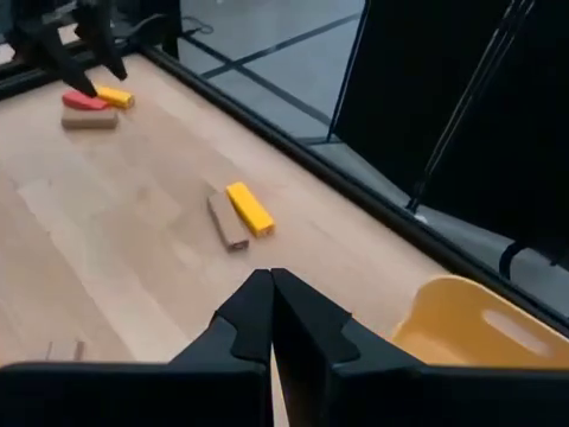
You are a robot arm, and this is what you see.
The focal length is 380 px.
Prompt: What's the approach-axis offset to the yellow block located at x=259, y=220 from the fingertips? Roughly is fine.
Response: 30 centimeters

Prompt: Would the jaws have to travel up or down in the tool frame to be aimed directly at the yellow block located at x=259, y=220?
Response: down

